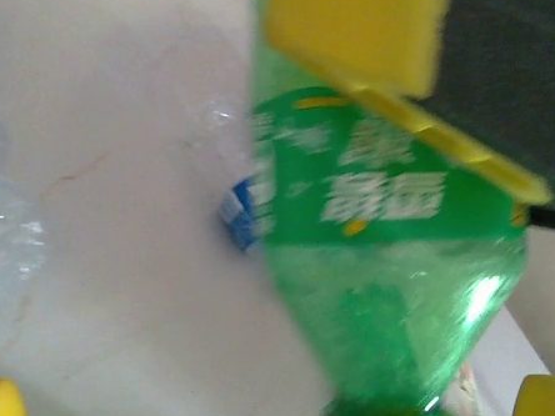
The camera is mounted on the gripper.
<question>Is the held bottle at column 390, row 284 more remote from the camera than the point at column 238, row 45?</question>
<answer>No.</answer>
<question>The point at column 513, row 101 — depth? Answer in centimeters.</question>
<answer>It's roughly 7 centimeters from the lens.</answer>
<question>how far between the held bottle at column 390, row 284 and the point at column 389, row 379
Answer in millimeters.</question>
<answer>About 24 millimeters apart.</answer>
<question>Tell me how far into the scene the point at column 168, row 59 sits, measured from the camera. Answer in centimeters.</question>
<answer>The point at column 168, row 59 sits about 47 centimeters away.</answer>
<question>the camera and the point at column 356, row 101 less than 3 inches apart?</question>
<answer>No.</answer>
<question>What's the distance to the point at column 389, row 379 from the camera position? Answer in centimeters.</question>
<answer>It's 11 centimeters away.</answer>
